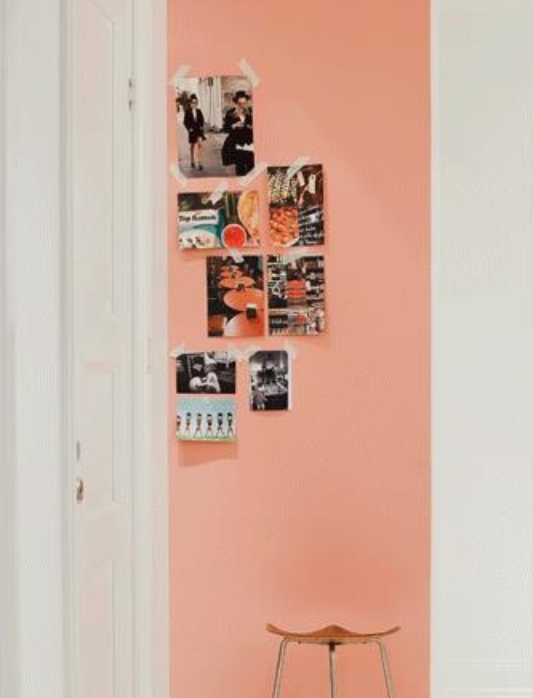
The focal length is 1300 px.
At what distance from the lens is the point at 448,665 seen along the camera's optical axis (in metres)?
5.20

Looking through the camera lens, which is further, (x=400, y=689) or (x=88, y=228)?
(x=400, y=689)

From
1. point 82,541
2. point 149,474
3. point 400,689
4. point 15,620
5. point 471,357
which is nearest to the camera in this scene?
point 15,620

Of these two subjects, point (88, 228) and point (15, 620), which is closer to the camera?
point (15, 620)

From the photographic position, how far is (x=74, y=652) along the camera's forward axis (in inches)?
93.6

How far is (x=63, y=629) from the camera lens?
2356mm

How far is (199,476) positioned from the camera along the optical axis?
4195 millimetres

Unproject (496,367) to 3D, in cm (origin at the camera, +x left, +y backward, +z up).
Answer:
(-94, -524, -7)

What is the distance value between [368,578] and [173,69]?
5.74 ft

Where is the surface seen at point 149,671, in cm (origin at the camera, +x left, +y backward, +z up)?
(27, -306, -76)

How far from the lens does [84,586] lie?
2.55 meters

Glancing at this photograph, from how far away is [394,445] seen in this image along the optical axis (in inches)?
161

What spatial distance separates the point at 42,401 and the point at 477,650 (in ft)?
11.1

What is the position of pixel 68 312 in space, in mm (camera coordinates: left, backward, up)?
(359, -2374, 65)

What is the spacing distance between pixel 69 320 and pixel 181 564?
1.96m

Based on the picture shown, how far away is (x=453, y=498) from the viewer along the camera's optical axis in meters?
5.22

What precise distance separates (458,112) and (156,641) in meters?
2.82

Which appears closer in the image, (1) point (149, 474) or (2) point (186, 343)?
(1) point (149, 474)

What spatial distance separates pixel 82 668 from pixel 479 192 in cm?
323

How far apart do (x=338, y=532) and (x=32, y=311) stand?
212 cm

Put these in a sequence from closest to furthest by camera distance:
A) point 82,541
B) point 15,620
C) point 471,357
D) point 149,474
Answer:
point 15,620 → point 82,541 → point 149,474 → point 471,357

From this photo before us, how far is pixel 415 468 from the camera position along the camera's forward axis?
4.09 meters

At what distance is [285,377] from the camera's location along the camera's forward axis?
4156mm
